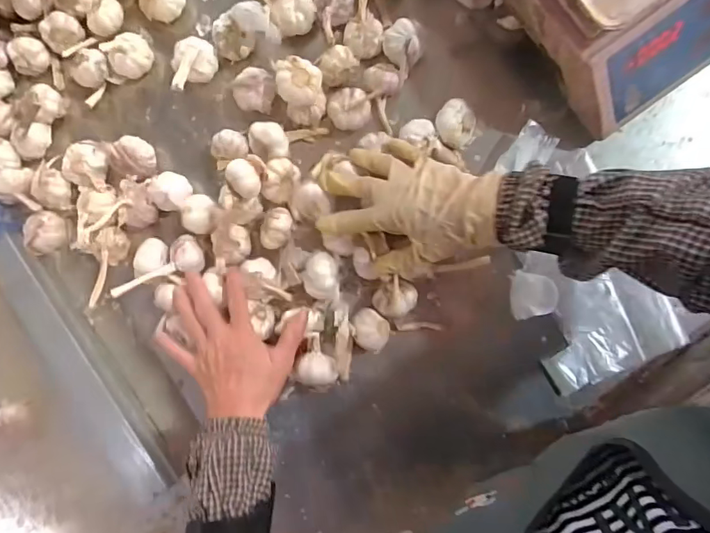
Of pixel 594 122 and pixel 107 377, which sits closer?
pixel 594 122

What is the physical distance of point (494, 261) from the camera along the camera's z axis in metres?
0.533

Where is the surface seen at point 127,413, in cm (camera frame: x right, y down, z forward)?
(-26.3, 17.0, 55.0)

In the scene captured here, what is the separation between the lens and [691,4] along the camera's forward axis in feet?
1.440

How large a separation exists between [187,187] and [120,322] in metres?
0.184

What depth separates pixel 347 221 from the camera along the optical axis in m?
0.486

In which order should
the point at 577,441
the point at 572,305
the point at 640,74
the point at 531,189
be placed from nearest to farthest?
the point at 577,441 → the point at 531,189 → the point at 640,74 → the point at 572,305

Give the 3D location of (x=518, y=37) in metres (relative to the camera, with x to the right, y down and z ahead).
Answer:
(0.183, -0.257, 0.533)

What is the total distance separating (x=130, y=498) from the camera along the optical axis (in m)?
0.556

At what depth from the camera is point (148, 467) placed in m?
0.539

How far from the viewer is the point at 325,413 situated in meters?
0.552

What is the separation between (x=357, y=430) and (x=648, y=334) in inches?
13.04

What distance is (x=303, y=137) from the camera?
545mm

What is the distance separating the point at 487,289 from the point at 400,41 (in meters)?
0.285

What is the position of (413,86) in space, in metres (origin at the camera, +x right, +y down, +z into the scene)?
(0.069, -0.213, 0.562)

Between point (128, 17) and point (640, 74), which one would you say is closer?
point (640, 74)

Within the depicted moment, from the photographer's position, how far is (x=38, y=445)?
0.577 meters

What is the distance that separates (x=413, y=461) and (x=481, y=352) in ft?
0.489

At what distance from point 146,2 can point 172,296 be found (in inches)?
13.23

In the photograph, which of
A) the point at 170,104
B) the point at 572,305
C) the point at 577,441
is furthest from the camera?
the point at 170,104

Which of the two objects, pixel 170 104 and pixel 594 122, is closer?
pixel 594 122

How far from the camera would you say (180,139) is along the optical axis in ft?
1.869

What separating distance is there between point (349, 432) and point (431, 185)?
29.9 centimetres
